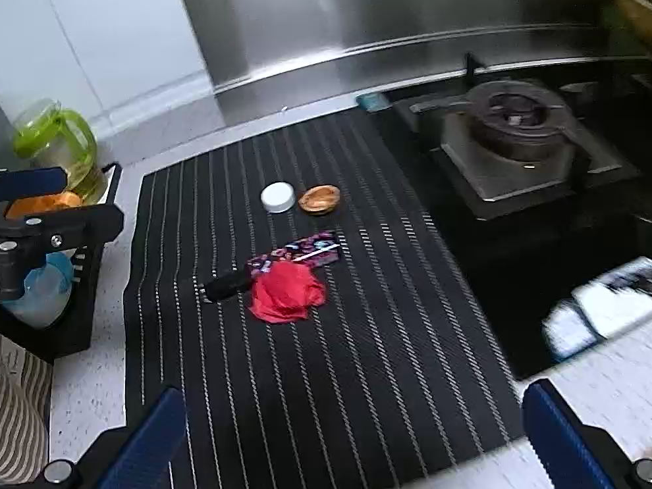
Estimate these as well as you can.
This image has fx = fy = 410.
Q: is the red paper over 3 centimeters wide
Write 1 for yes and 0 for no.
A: 1
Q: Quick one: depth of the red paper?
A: 29.7 centimeters
